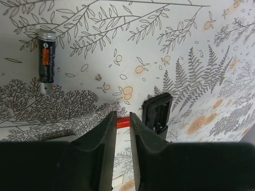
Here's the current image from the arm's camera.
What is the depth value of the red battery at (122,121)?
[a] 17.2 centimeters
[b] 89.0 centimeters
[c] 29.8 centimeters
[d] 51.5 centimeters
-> [a]
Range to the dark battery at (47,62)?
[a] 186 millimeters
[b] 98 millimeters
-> [b]
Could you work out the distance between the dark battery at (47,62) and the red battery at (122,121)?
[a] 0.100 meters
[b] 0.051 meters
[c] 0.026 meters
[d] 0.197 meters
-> [a]
